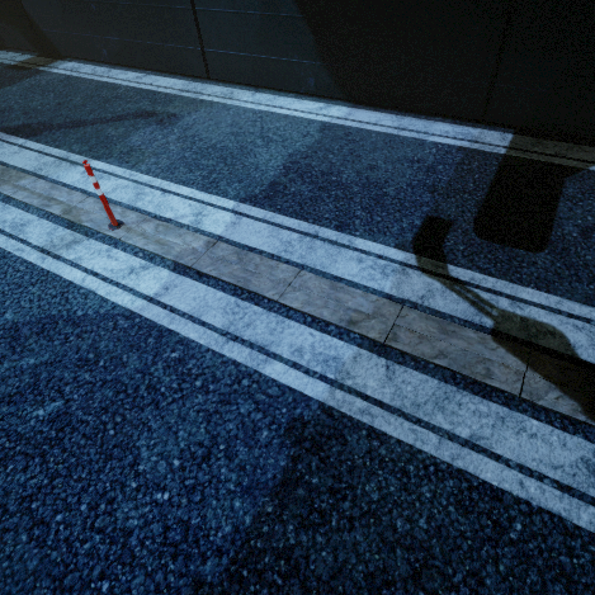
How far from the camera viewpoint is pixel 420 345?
3.96 meters

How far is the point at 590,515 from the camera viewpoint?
291 cm

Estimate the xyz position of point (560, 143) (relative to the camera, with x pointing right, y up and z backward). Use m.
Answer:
(4.14, 2.43, -6.34)

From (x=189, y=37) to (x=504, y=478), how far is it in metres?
9.79

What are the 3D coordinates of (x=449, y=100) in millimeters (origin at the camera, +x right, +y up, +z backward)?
(2626, 3403, -6940)

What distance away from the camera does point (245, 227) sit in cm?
545

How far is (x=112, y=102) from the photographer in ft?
28.8

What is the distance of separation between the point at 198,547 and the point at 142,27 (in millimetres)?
10474

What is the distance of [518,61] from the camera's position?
6081 mm

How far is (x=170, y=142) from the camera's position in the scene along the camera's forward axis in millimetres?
7292

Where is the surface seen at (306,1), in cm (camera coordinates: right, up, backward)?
(15, 519, -702)

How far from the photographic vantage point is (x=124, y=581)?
2854 mm

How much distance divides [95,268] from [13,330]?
3.68 feet

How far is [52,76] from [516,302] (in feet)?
38.8

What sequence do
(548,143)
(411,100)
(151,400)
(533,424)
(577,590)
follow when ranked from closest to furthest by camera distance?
(577,590)
(533,424)
(151,400)
(548,143)
(411,100)

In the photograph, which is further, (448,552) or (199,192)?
(199,192)

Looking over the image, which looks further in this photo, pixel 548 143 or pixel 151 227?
pixel 548 143

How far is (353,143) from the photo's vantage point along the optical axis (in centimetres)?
679

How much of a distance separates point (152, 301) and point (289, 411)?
213 cm

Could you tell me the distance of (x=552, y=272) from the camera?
451cm

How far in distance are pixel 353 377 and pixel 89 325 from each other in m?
2.92

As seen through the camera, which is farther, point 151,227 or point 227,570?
point 151,227

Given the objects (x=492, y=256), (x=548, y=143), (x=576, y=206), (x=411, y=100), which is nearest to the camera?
(x=492, y=256)
